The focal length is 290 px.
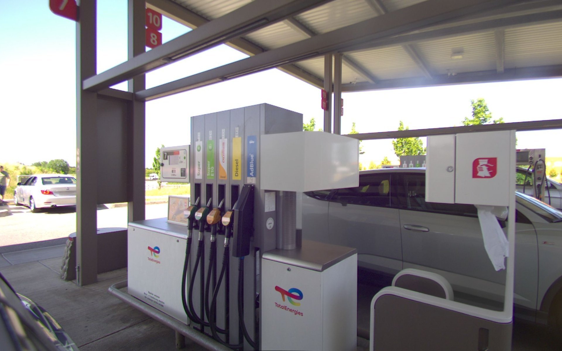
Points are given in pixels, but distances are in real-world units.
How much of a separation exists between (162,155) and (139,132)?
6.10 ft

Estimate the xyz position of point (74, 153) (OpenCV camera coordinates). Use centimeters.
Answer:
(-272, -27, 393)

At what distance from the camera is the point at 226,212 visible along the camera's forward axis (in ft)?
38.0

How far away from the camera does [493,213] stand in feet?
8.12

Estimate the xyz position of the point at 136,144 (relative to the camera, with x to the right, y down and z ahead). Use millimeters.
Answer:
(-2136, -442, 4444)

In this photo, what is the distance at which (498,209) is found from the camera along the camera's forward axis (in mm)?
2437

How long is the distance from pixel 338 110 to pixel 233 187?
8.34 m

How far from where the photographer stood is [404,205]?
2.90m

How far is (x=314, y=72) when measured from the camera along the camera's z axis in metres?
1.71

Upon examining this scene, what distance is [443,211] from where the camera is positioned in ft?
9.06

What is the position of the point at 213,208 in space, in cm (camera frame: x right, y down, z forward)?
(-290, 149, 1333)

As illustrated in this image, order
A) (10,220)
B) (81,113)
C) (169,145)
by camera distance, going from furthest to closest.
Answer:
(10,220) → (81,113) → (169,145)

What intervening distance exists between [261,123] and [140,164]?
10.5ft

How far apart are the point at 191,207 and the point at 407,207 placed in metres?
11.7

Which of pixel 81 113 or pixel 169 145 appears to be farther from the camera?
pixel 81 113

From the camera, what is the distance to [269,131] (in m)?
1.96

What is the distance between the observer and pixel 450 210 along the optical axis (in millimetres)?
2789

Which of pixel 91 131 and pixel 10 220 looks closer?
pixel 91 131

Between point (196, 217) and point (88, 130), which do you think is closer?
point (88, 130)

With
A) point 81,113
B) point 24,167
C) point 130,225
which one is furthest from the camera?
point 24,167

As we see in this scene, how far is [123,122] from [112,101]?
33cm

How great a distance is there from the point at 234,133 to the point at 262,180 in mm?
478

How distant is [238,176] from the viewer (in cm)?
221
